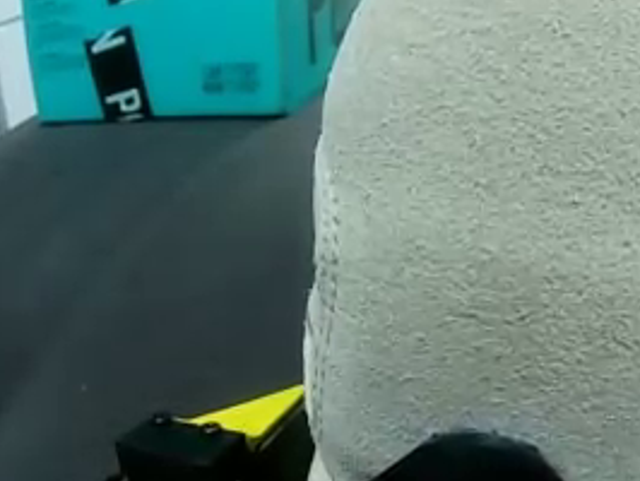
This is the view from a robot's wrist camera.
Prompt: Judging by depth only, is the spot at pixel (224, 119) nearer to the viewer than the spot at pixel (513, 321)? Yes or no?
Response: No

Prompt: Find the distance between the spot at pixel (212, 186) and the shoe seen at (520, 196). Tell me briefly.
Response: I get 24.2 cm.

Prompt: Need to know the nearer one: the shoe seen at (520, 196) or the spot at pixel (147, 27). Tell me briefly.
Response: Pretty sure it's the shoe seen at (520, 196).

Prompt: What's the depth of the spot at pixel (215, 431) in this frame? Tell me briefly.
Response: Looks like 8.4 cm.

